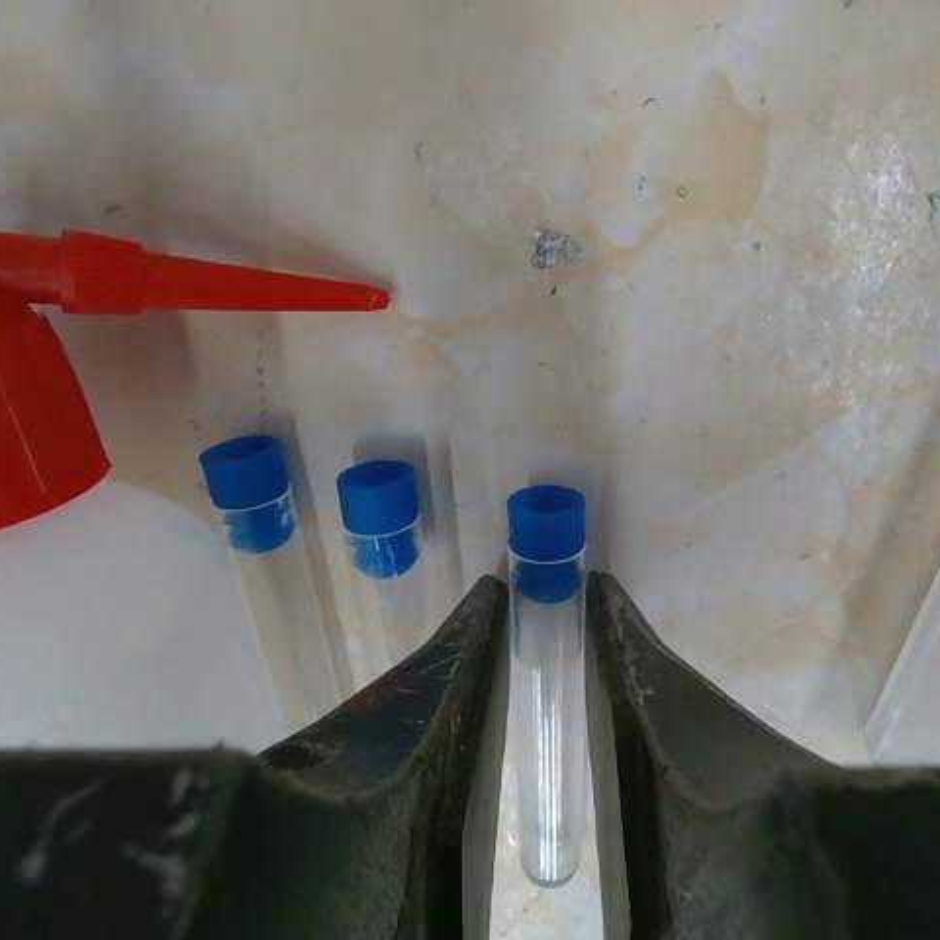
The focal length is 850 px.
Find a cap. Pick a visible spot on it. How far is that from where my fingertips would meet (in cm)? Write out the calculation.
Where the fingertips would meet: pixel (547, 592), depth ≈ 14.9 cm
Cap: pixel (243, 461), depth ≈ 13.2 cm
Forward = object depth - fingertip depth = 13.2 - 14.9 = -1.7 cm
Right of the fingertips ≈ -4.7 cm
Down from the fingertips ≈ -2.3 cm
Total distance = √(forward² + right² + down²) = √((-1.7)² + (-4.7)² + (-2.3)²) = 5.5 cm
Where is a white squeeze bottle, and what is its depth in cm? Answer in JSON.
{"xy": [18, 617], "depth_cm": 10.5}
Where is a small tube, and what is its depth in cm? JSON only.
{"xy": [543, 508], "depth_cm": 13.5}
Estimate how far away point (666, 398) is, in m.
0.136
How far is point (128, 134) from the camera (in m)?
0.124
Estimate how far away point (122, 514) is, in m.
0.120
